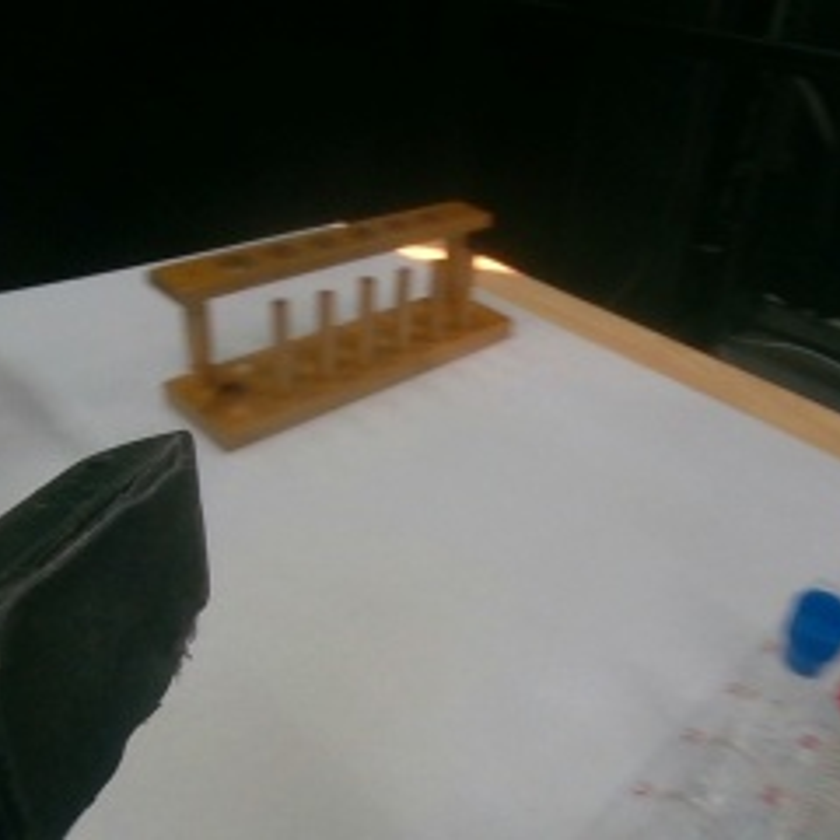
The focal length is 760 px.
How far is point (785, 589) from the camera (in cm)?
36.9
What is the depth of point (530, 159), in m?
1.596
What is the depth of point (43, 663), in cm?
6.0
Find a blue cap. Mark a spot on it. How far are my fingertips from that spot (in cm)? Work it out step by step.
Where the fingertips would meet: at (555, 477), depth ≈ 11.2 cm
Blue cap: at (824, 621), depth ≈ 19.0 cm
Ahead = object depth - fingertip depth = 19.0 - 11.2 = 7.8 cm
Right of the fingertips ≈ 7.4 cm
Down from the fingertips ≈ 4.2 cm
Distance = √(ahead² + right² + down²) = √(7.8² + 7.4² + 4.2²) = 11.5 cm
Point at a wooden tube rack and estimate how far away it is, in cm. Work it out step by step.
Location: (264, 393)
Opposite edges: (311, 232), (348, 399)
Span in the image = √((348 - 311)² + (399 - 232)²) = 171 px
Actual span ≈ 10.4 cm
Distance = focal length × actual span / span in the image = 760 × 10.4 / 171 = 46.2 cm
